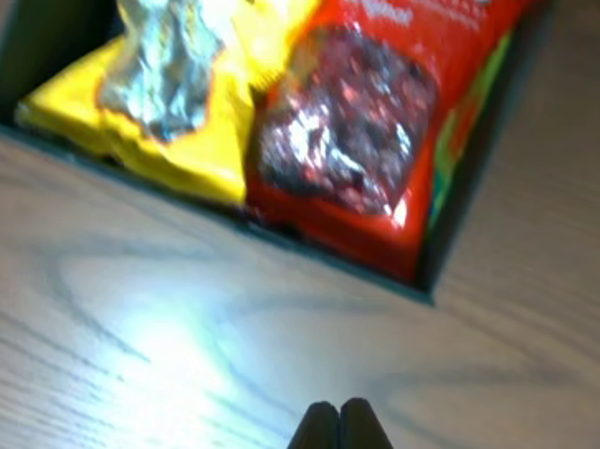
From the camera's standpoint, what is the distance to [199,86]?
0.235 metres

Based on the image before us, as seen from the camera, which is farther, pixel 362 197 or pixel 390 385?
pixel 390 385

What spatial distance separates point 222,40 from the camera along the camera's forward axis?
9.18 inches

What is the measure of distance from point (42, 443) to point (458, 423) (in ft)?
0.763

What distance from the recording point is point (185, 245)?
29.4cm

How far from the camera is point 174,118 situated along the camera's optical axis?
234 millimetres

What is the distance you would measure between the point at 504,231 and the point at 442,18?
119 mm

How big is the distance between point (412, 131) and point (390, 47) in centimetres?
3.6

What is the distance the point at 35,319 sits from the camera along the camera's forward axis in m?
0.300

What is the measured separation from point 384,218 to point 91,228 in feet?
0.531

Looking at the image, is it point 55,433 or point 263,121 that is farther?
point 55,433

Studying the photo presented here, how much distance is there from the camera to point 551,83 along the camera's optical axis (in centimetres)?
27.9

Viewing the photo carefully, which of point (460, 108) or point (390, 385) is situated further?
point (390, 385)

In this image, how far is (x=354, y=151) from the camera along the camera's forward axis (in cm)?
23.1

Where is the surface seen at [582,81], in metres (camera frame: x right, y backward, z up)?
(0.150, -0.278, 0.076)

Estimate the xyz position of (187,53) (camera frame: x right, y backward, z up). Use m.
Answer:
(-0.047, -0.235, 0.073)

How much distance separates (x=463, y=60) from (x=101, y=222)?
20.2cm

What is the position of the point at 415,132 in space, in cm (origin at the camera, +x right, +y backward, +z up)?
(4.9, -22.6, 3.9)

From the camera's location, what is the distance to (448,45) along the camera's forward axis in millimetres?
223

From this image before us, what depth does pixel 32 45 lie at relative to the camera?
232mm

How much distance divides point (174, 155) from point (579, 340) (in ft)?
0.757
